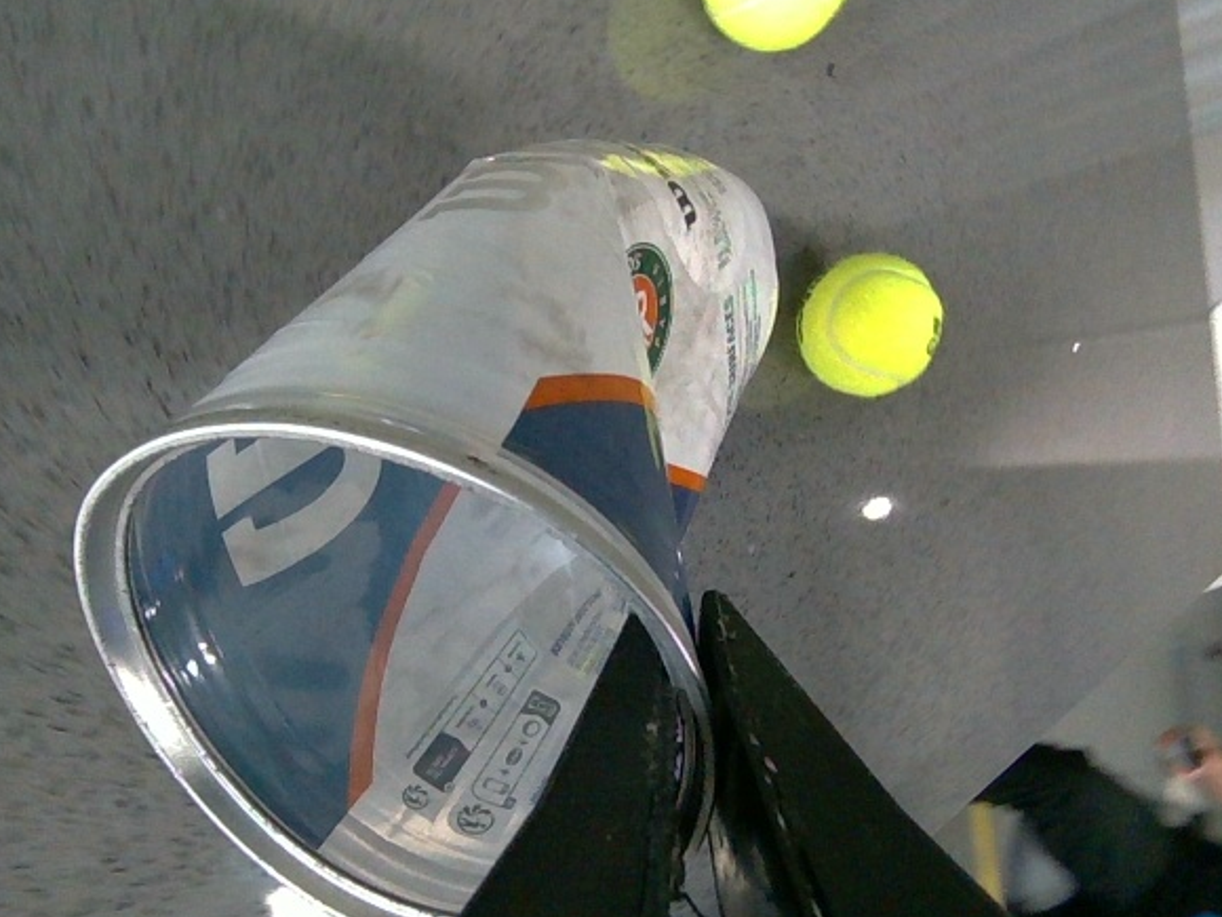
**Tapping the can at column 420, row 428 on its left side as the camera sees it: will that move the can at column 420, row 428 away from the tennis ball at column 871, row 323?
A) no
B) yes**
A

**A time-of-flight sensor at the camera times light round trips. Which gives the longer round trip: the tennis ball at column 871, row 323 or the can at column 420, row 428?
A) the tennis ball
B) the can**
A

**Leaving out the nearer of the tennis ball at column 871, row 323 and the can at column 420, row 428 to the camera, is the tennis ball at column 871, row 323 the one left?
A) no
B) yes**
B

**The arm must reach the tennis ball at column 871, row 323, starting from the can at column 420, row 428; which direction across the image is that, left or right?
A) right
B) left**
A

